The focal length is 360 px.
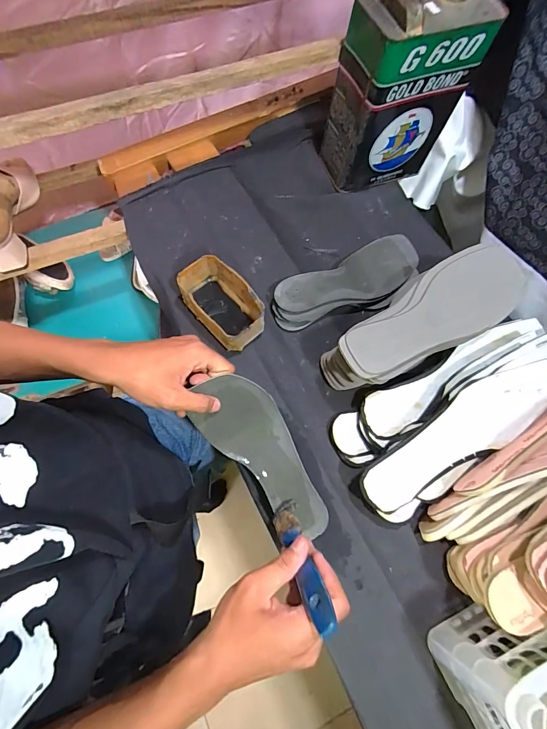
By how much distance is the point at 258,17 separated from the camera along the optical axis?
77.2 cm

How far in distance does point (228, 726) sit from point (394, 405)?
3.821ft

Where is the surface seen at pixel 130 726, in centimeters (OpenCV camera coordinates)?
(-11.1, 27.6, 29.0)

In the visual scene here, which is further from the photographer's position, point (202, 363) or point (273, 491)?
point (273, 491)

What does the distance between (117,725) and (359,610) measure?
0.862 feet

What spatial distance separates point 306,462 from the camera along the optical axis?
493 mm

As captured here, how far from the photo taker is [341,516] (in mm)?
478

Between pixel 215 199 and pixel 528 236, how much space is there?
534 mm

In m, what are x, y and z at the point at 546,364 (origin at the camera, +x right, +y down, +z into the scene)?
(0.331, -0.002, 0.459)

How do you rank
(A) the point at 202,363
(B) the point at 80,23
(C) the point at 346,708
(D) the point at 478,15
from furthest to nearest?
1. (C) the point at 346,708
2. (B) the point at 80,23
3. (D) the point at 478,15
4. (A) the point at 202,363

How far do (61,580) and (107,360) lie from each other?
0.178 metres

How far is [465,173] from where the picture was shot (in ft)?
2.320

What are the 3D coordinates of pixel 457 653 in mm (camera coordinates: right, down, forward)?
(183, 288, 390)

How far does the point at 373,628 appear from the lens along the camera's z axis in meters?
0.435

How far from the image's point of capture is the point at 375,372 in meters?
0.412

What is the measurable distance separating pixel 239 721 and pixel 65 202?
1523mm

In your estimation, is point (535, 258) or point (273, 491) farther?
point (535, 258)

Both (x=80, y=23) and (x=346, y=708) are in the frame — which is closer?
(x=80, y=23)

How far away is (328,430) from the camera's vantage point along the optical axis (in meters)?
0.504

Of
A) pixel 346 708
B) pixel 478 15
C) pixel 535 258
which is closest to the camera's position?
pixel 478 15

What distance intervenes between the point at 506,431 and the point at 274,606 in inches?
13.19

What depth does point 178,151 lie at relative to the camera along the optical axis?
24.56 inches

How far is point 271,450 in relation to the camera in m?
0.435
